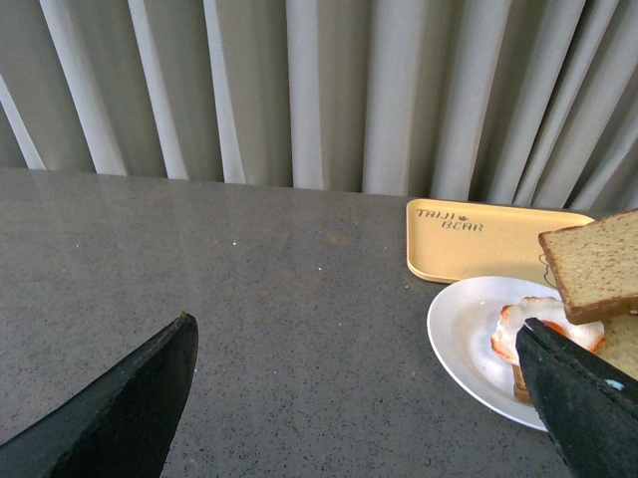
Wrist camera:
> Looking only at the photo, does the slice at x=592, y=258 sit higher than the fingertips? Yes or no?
Yes.
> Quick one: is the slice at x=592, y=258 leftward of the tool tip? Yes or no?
no
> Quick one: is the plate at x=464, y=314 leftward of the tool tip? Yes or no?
no
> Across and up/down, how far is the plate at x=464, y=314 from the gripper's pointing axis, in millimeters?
To center the plate at x=464, y=314 on the tool axis, the gripper moves 151 millimeters to the right and 214 millimeters down.
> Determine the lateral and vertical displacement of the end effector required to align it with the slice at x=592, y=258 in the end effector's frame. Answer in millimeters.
The alignment correction needed for the slice at x=592, y=258 in the tool frame is 234 millimeters to the right and 116 millimeters down.
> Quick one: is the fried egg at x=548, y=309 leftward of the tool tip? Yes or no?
no
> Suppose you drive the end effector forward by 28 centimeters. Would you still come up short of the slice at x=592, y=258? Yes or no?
no
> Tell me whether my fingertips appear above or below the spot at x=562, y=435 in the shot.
In the shot, the fingertips are above the spot at x=562, y=435.
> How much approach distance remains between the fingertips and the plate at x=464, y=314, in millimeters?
261 millimeters from the fingertips.
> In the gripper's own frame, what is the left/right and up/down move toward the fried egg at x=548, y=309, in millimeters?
You'd move 218 millimeters to the right and 181 millimeters down.
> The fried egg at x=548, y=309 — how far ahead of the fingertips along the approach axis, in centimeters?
22.8 centimeters from the fingertips.
